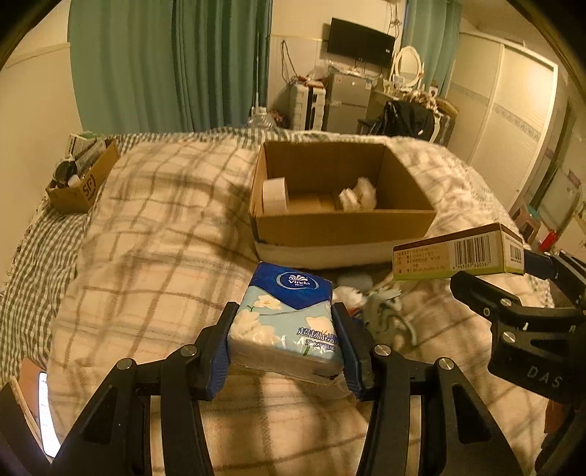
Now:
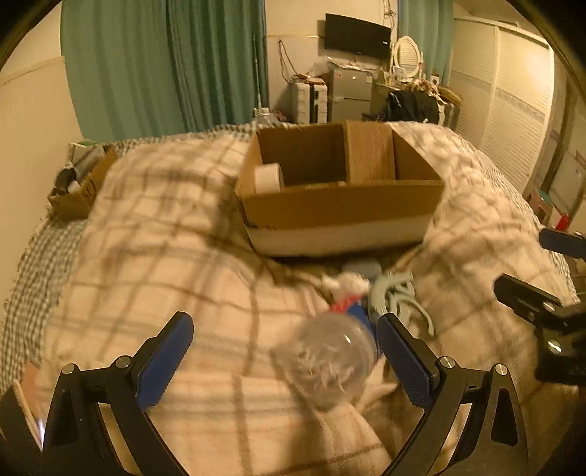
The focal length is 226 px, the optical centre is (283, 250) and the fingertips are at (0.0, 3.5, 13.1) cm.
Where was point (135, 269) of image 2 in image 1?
[151, 277]
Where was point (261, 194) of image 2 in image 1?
[271, 214]
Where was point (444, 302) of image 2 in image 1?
[427, 317]
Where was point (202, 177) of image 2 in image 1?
[209, 185]
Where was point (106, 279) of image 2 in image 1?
[121, 285]
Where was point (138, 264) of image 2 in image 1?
[154, 272]
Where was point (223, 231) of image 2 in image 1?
[233, 242]
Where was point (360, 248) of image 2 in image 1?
[355, 264]
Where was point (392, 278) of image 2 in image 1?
[382, 293]
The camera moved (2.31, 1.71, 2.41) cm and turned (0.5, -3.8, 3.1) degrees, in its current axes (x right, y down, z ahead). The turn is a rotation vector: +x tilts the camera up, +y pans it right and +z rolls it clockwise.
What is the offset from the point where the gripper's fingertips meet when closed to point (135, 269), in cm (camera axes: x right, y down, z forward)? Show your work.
Same point in image 1: (151, 277)
Lens distortion: too large to triangulate
Depth ≈ 17.7 cm
Right of the camera ≈ -13.9 cm
Down from the camera ≈ 1.8 cm
Offset = (right, down, depth) − fingertips = (-13.9, 1.8, 17.7) − (0.0, 3.5, 13.1) = (-13.9, -1.7, 4.6) cm
If I closed now, would that point be between the fingertips? no
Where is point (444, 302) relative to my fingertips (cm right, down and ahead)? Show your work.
Same point in image 1: (427, 317)
Lens distortion: too large to triangulate
Depth ≈ 16.3 cm
Right of the camera ≈ 14.6 cm
Down from the camera ≈ 4.7 cm
Offset = (right, down, depth) − fingertips = (14.6, 4.7, 16.3) − (0.0, 3.5, 13.1) = (14.6, 1.2, 3.2) cm
If I closed now, would that point be between the fingertips? no
